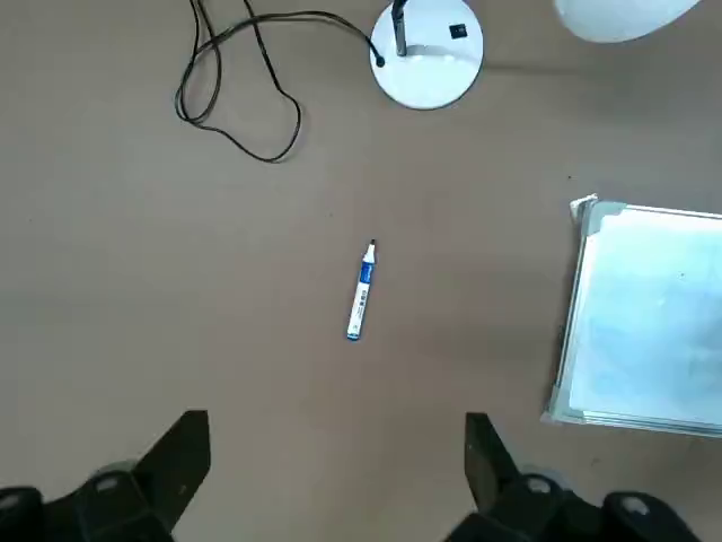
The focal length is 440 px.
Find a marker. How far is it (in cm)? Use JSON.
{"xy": [369, 260], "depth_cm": 57.1}
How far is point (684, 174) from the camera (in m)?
0.55
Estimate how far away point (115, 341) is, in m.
0.61
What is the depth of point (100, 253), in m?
0.59
